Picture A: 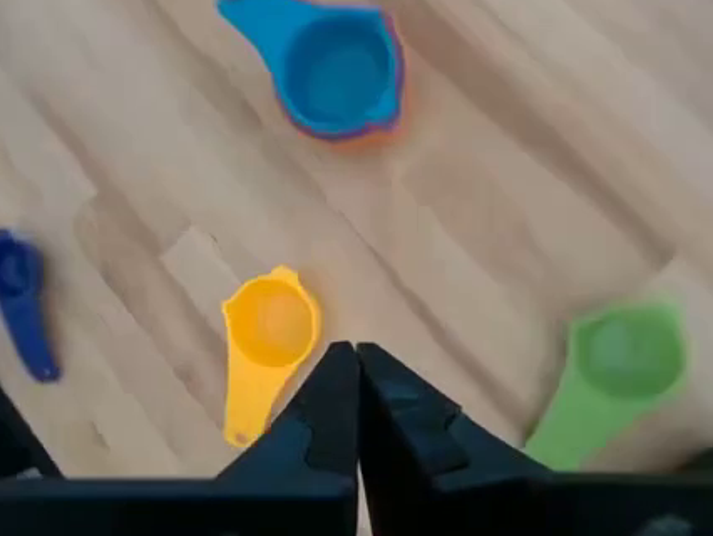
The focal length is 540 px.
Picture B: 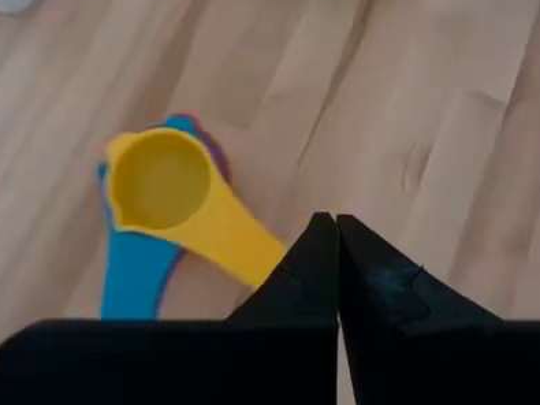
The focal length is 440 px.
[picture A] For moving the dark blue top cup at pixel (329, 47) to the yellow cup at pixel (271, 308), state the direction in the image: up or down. down
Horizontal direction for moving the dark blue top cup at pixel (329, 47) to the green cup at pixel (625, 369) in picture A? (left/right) right
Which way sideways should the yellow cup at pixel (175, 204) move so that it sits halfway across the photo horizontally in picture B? right
